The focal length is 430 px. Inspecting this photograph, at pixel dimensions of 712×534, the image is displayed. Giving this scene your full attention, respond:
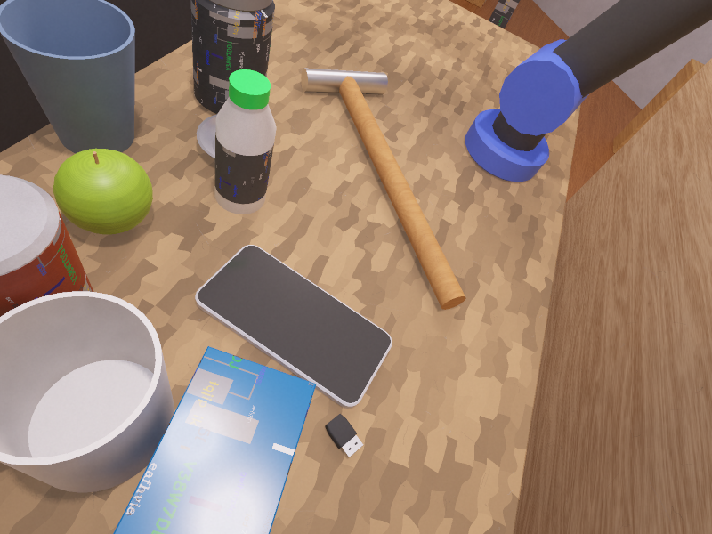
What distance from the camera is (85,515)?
25.2cm

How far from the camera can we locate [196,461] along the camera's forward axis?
0.216 metres

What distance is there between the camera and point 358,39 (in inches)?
25.26

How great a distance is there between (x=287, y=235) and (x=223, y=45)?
0.186 meters

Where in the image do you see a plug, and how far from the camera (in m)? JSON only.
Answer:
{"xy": [343, 435], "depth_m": 0.310}

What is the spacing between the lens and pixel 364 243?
42.6 centimetres

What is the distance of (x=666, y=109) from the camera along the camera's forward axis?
0.792m

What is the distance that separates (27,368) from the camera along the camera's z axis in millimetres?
246

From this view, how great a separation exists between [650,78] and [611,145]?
59.4 cm

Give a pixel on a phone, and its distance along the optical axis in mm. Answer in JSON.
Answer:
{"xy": [296, 324], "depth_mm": 348}

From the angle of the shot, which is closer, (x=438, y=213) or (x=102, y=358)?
(x=102, y=358)

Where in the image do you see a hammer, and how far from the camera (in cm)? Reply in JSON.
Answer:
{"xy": [389, 173], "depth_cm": 46.0}

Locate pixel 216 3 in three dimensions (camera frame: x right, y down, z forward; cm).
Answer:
(-12.2, -23.0, 37.2)

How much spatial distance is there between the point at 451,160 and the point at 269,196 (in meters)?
0.247

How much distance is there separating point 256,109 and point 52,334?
20.2 cm

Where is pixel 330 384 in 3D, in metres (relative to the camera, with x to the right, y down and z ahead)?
(-0.020, 0.090, 0.328)

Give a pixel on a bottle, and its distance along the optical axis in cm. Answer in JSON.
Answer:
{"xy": [244, 143], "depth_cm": 33.4}

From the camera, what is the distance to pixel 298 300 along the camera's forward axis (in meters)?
0.361

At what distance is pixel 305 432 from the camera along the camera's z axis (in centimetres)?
31.2

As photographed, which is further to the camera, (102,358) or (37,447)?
(102,358)

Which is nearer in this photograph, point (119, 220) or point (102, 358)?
point (102, 358)
